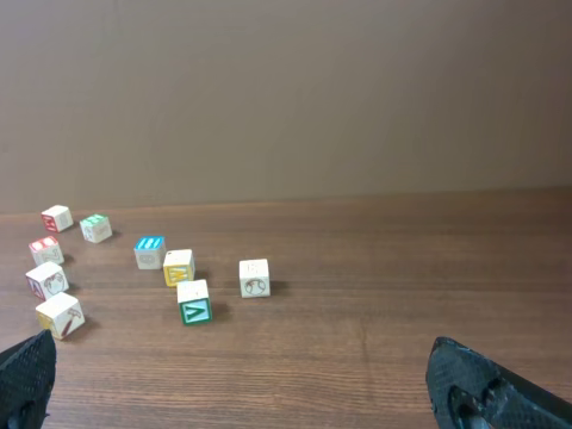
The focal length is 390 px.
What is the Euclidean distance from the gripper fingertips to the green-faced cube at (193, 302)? 283 mm
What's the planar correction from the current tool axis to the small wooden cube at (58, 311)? left: 177 mm, down: 167 mm
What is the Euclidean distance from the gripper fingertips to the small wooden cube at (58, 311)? 330 mm
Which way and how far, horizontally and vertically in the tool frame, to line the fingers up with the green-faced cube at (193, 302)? left: 48 mm, down: 159 mm
